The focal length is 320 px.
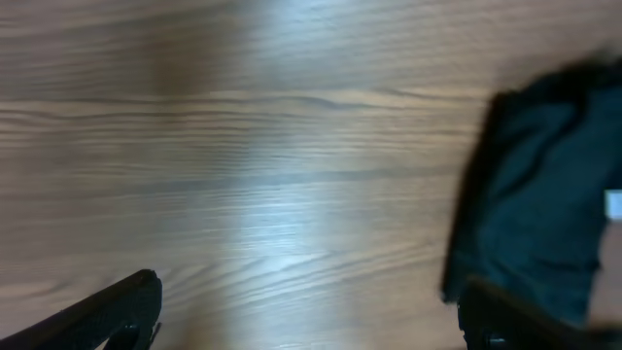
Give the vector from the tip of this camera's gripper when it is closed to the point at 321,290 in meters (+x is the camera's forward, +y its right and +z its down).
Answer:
(0.250, 0.011, 0.092)

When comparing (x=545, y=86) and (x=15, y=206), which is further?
(x=545, y=86)

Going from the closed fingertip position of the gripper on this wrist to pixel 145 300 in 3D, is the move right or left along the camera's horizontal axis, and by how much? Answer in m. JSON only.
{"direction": "left", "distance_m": 0.046}

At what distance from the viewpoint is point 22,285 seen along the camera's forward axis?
28.1 cm

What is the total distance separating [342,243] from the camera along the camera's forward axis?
322 mm

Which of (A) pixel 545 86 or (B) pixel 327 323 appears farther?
(B) pixel 327 323

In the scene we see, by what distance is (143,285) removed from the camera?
86 mm

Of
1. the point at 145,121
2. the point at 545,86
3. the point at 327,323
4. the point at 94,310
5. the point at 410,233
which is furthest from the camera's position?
the point at 327,323

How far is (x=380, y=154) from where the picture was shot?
0.928 ft

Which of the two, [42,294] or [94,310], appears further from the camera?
[42,294]

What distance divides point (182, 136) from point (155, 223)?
86 mm

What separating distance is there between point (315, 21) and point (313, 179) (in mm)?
127

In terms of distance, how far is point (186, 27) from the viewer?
214 millimetres

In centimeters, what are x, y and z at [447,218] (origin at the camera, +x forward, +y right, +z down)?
(33.0, 14.2, 4.5)

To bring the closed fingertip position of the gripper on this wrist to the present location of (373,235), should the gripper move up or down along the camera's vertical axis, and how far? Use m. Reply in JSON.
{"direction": "down", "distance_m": 0.028}

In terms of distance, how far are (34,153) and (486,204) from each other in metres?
0.38

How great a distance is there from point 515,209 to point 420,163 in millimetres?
105

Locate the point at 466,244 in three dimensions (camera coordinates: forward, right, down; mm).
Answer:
(325, 159, 71)

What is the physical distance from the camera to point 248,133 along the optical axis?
0.835 ft

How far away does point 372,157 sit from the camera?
28.3 cm

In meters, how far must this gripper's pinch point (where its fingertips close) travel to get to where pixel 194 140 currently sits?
0.19

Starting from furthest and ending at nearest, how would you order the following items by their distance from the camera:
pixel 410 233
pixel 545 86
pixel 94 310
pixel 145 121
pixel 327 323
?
pixel 327 323
pixel 410 233
pixel 545 86
pixel 145 121
pixel 94 310

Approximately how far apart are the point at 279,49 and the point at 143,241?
20.5 cm

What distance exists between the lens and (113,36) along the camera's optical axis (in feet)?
0.69

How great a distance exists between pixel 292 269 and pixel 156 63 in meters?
0.22

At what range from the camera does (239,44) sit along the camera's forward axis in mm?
224

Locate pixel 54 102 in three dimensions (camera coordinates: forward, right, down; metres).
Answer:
(0.220, -0.181, -0.051)
